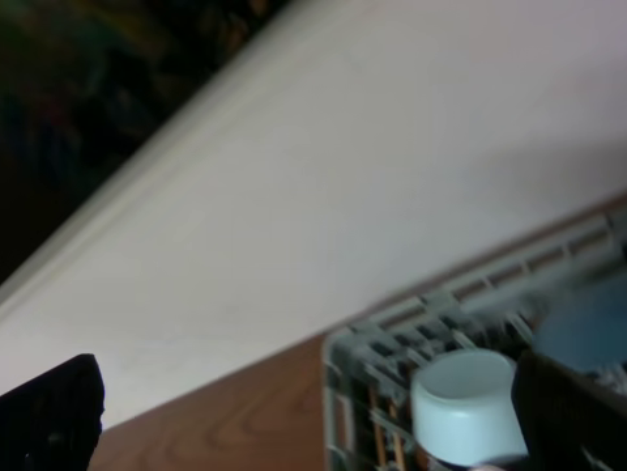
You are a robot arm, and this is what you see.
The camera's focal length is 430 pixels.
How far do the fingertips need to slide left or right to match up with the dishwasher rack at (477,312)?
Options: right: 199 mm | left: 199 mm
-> right: 199 mm
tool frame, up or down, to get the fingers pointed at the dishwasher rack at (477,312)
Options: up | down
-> down
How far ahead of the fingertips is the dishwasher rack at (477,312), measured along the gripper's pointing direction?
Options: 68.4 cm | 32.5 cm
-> 32.5 cm
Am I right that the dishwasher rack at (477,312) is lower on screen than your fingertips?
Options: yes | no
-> no
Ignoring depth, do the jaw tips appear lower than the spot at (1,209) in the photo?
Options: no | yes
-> yes
